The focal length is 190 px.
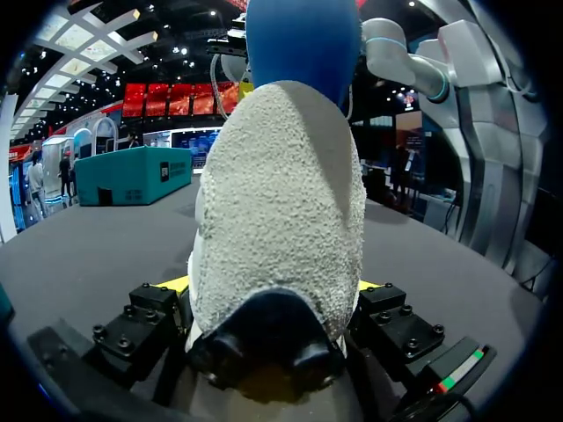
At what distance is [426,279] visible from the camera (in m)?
0.14

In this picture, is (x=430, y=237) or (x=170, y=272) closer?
(x=170, y=272)

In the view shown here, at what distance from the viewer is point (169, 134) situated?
4.23m

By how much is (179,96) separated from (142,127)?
1.37 meters

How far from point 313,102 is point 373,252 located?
0.678ft

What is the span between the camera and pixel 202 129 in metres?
4.46

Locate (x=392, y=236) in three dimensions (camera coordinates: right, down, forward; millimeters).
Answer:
(192, 42, 259)

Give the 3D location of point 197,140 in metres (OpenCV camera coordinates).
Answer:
(-2.124, -1.915, 4.514)

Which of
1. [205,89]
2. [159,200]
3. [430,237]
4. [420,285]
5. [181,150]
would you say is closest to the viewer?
[420,285]

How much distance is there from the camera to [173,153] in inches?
19.85

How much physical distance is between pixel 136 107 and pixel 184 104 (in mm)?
1578

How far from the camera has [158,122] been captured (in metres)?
4.04

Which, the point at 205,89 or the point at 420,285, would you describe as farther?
the point at 205,89

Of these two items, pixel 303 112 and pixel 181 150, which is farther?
pixel 181 150

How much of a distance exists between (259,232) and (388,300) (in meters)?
0.06

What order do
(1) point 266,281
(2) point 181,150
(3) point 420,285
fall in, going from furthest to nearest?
(2) point 181,150
(3) point 420,285
(1) point 266,281

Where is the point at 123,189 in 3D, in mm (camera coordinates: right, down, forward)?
(-373, -52, 343)

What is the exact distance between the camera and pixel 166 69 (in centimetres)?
353.8

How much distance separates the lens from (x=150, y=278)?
14.0 centimetres

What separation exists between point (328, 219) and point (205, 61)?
19.487 feet

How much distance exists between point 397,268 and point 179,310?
20.8 cm

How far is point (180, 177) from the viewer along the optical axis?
58.6cm

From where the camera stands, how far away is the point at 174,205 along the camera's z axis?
1.274 feet
